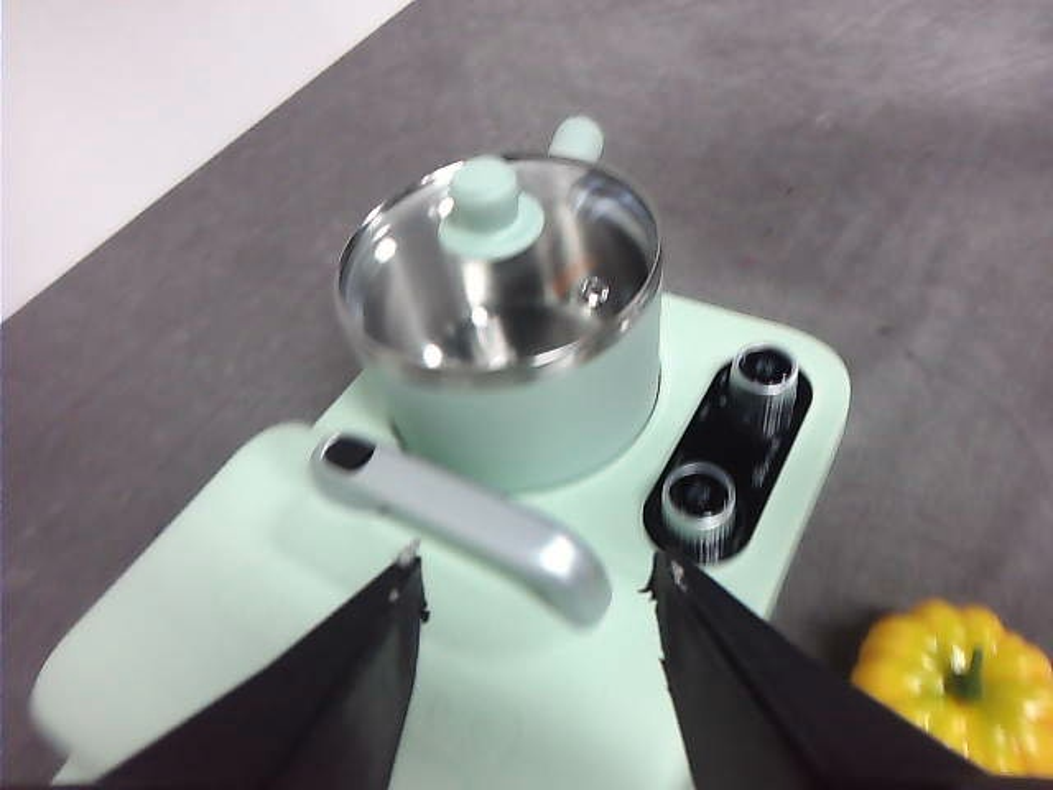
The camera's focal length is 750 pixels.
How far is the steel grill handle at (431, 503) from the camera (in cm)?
31.6
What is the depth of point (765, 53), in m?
0.727
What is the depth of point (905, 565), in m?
0.382
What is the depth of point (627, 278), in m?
0.371
